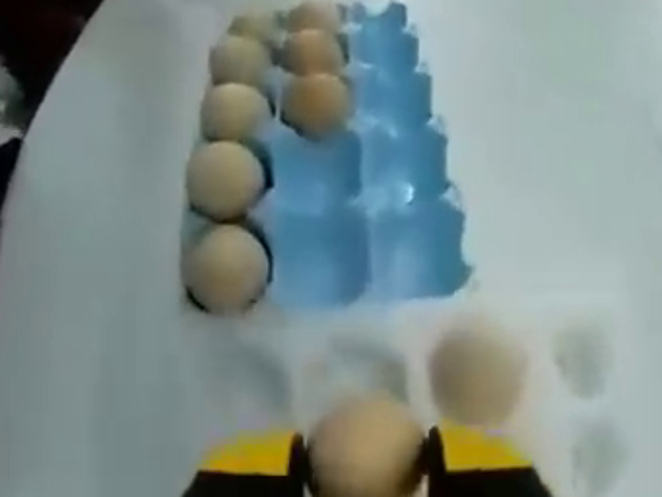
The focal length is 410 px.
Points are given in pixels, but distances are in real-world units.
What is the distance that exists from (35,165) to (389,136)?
30.1 cm

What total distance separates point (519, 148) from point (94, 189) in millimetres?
300

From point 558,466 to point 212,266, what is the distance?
7.06 inches

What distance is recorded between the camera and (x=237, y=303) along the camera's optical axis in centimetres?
18.3

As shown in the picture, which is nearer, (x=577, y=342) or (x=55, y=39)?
(x=577, y=342)

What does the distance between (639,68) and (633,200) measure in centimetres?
17.6

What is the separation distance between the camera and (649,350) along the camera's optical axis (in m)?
0.18

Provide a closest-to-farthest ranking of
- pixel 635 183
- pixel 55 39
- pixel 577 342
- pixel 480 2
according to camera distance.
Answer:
pixel 577 342 < pixel 635 183 < pixel 480 2 < pixel 55 39

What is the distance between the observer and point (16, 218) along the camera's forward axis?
0.26 metres

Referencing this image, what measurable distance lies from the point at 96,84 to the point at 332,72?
24.4cm

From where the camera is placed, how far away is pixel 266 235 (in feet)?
0.65

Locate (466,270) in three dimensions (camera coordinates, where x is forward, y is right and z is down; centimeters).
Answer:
(18.7, 6.5, 1.1)

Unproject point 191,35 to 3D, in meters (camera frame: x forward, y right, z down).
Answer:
(0.329, -0.135, -0.197)

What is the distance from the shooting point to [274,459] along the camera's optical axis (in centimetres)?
8.9

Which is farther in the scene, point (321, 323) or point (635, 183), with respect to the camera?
point (635, 183)

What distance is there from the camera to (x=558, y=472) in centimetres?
14.0

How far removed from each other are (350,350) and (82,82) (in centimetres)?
36.4

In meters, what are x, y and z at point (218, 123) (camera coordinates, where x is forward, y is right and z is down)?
(0.214, -0.063, -0.069)

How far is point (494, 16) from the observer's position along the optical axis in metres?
0.31

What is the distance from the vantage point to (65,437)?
0.19m

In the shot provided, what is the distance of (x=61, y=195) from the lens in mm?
263

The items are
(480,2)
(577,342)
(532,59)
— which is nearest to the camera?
(577,342)

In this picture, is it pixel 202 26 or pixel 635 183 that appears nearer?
pixel 635 183
